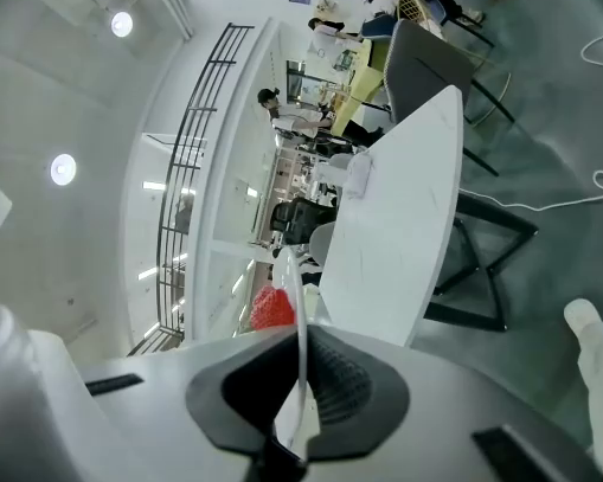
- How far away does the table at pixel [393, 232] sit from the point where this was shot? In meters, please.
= 0.417
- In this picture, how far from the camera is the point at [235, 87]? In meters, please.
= 2.897
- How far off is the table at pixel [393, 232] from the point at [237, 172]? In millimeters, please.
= 4256
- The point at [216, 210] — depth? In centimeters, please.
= 334.3
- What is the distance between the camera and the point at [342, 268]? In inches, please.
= 29.1
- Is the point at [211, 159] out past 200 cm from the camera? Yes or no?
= Yes.
